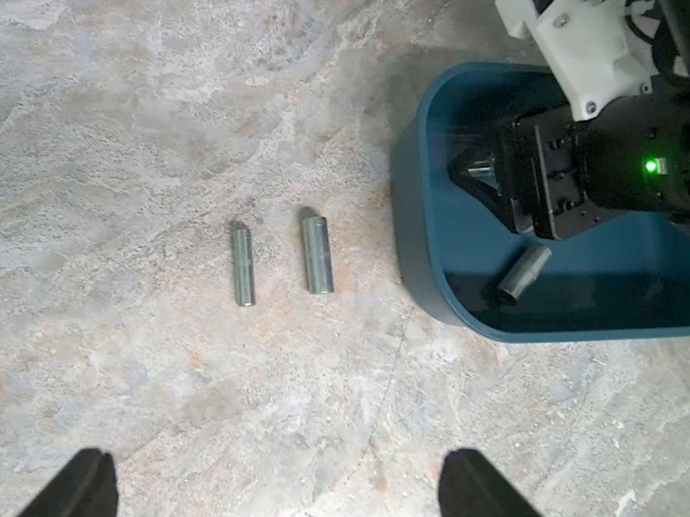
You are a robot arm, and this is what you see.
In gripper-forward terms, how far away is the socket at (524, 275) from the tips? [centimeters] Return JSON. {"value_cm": 20.5}
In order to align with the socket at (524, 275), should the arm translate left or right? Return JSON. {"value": "right"}
